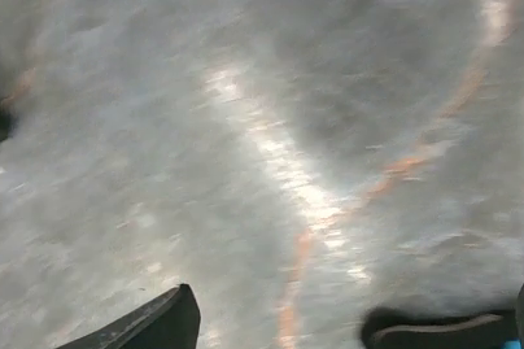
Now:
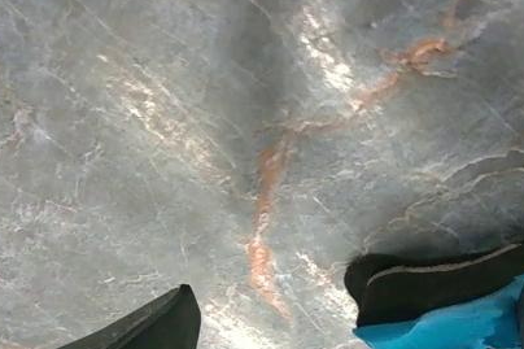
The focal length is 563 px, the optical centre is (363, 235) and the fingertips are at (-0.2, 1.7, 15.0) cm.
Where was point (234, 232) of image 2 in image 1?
[271, 298]
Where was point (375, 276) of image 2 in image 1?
[383, 332]
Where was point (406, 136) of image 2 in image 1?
[395, 222]
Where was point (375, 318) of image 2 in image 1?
out of view
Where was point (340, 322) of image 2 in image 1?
out of view
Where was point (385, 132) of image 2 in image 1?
[381, 219]
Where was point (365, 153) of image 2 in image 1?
[368, 234]
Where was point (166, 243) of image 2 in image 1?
[217, 308]
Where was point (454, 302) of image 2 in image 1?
out of view
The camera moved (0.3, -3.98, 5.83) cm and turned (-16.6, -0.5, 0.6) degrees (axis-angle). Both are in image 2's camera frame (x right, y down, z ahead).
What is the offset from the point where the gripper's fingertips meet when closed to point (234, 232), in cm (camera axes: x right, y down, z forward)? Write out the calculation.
In image 1: (271, 298)
Lens distortion: small
Without the rotation = (271, 298) rotated by (16.6, 0.5, -0.6) degrees = (275, 135)
Disparity in y = 135 - 232 = -97 px
Pixels from centre = 135 - 235 = -100 px
Depth = (focal length * move down - pixels from centre * move ahead) / disparity = (563 * (-3.98) - (-100) * 5.83) / (-97) = (-2240.74 - (-583)) / (-97) = -1657.74 / (-97) = 17.1 cm
Right of the camera = (x - centre x) * depth / focal length = (234 - 363) * 17.1 / 563 = -3.9 cm
Down from the camera = (y - centre y) * depth / focal length = (232 - 235) * 17.1 / 563 = -0.1 cm
Offset = (right, down, depth) - fingertips = (-3.9, -0.1, 17.1) - (-0.2, 1.7, 15.0) = (-3.7, -1.8, 2.1) cm
Is that point where the fingertips would close? no
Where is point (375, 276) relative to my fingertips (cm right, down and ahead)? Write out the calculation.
In image 1: (383, 332)
Lens distortion: small
Without the rotation = (383, 332) rotated by (16.6, 0.5, -0.6) degrees = (388, 167)
Disparity in y = 167 - 276 = -109 px
Pixels from centre = 167 - 235 = -68 px
Depth = (focal length * move down - pixels from centre * move ahead) / disparity = (563 * (-3.98) - (-68) * 5.83) / (-109) = (-2240.74 - (-396.44)) / (-109) = -1844.3 / (-109) = 16.9 cm
Right of the camera = (x - centre x) * depth / focal length = (375 - 363) * 16.9 / 563 = 0.4 cm
Down from the camera = (y - centre y) * depth / focal length = (276 - 235) * 16.9 / 563 = 1.2 cm
Offset = (right, down, depth) - fingertips = (0.4, 1.2, 16.9) - (-0.2, 1.7, 15.0) = (0.6, -0.5, 1.9) cm
Is that point where the fingertips would close? no
